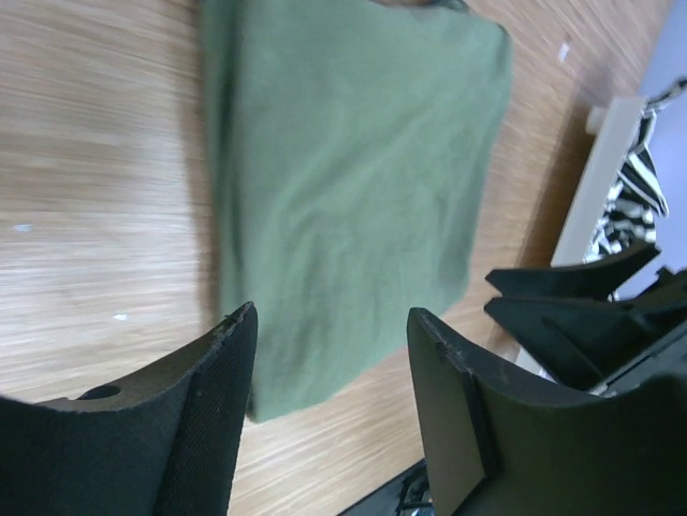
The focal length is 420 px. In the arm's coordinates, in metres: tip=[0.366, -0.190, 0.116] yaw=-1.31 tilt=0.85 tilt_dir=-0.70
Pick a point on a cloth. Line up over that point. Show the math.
Cloth: at (354, 112)
Spot straight below the gripper: (198, 233)
Gap right in the image ≈ 0.071 m
Gap up in the image ≈ 0.059 m
Image right, in the arm's axes = (cos(yaw), sin(yaw)) = (cos(-1.31), sin(-1.31)) = (0.258, -0.966)
Image up, in the arm's axes = (-sin(yaw), cos(yaw)) = (0.966, 0.258)
Move = gap right · image right + gap up · image up = 0.071 · (0.258, -0.966) + 0.059 · (0.966, 0.258) = (0.075, -0.053) m
Target = tip + move = (0.366, -0.190) + (0.075, -0.053) = (0.441, -0.243) m
Distance to move = √(0.075² + (-0.053)²) = 0.092 m
Lined up to begin with (within 0.02 m)? 0.092 ≥ 0.02, so no
